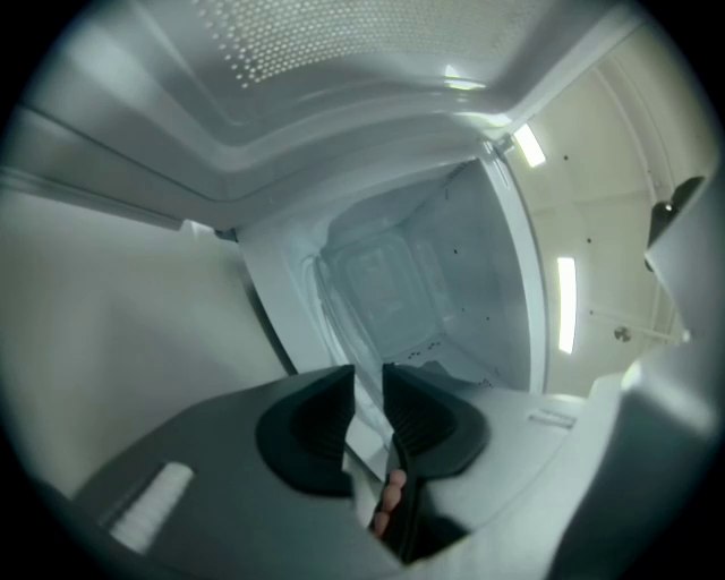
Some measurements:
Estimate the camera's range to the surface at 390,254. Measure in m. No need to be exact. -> 0.36 metres
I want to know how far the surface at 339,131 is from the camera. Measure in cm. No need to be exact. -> 7 centimetres
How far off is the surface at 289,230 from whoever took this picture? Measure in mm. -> 127 millimetres
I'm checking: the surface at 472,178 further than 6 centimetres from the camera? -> yes
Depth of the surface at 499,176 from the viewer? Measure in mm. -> 116 millimetres
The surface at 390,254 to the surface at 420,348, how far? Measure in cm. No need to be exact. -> 23 centimetres
